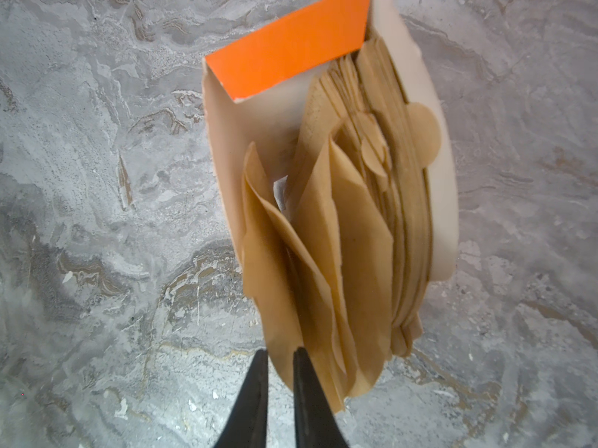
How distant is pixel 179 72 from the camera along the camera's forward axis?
0.225 m

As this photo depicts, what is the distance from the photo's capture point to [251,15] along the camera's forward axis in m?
0.220

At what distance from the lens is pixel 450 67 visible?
0.179 metres

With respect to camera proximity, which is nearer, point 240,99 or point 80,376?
point 240,99

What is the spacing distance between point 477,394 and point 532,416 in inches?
0.96

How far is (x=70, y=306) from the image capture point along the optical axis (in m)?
0.207

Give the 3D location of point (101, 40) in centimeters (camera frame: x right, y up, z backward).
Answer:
(-21.6, 18.9, -25.5)

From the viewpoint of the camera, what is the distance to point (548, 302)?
0.148m

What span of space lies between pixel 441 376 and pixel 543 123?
0.155m

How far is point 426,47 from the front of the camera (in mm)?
184

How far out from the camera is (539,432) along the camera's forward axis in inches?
5.53

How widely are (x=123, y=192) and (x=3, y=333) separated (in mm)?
173

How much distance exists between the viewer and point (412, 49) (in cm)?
7.6

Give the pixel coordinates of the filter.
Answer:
(268, 271)

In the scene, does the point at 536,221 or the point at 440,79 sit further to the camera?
the point at 440,79

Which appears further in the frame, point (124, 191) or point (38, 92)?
point (38, 92)

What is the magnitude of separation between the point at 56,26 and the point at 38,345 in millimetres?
337

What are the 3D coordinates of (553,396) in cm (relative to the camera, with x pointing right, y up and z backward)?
(13.1, -8.3, -14.2)

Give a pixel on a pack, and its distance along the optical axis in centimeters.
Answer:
(404, 232), 9.1 centimeters
